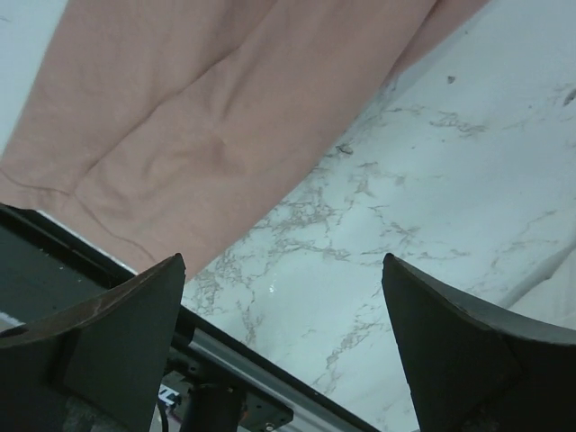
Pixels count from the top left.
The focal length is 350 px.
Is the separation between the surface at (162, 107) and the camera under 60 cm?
Yes
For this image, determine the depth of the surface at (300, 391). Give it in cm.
It's about 45.1 cm away.
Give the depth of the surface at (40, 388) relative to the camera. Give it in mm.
63 mm or so.
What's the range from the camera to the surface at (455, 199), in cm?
I'd estimate 27.5 cm.
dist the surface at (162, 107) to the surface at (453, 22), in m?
Looks like 0.193 m.
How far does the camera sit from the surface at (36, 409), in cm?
That's 6.4 cm.
